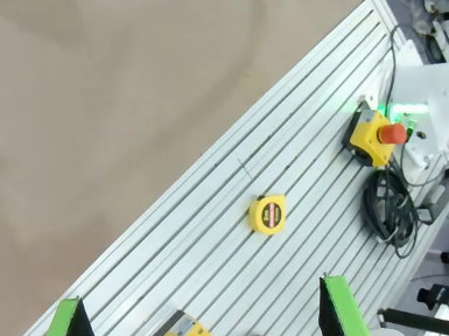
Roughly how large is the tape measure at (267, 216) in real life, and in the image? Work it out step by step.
Actual span ≈ 5.6 cm
Edge pixels: (267, 196), (267, 233)
Span in the image = 233 - 196 = 37 px
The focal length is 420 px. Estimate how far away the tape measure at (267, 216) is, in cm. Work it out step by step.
Depth = focal length · actual span / span in the image = 420 · 5.6 / 37 = 63.6 cm
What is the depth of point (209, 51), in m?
0.445
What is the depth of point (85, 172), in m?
0.382
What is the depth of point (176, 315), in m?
0.587
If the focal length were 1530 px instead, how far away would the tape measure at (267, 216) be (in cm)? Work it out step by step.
Depth = focal length · actual span / span in the image = 1530 · 5.6 / 37 = 231.6 cm
